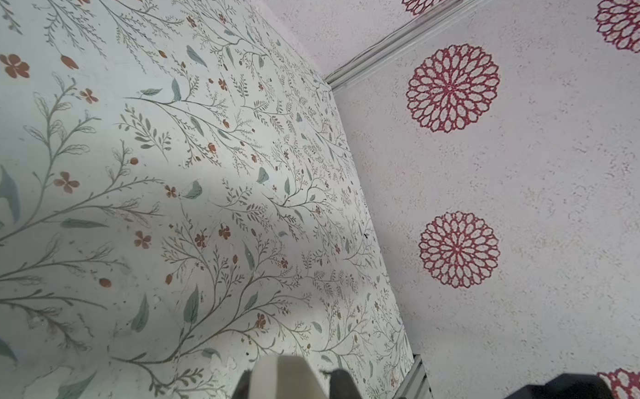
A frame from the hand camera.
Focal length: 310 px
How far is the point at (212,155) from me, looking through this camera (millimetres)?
341 mm
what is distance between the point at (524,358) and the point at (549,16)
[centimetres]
69.7 cm
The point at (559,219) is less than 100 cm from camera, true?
Yes
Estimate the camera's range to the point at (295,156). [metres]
0.534 m
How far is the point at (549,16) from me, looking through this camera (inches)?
28.9 in
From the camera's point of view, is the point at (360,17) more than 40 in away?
No
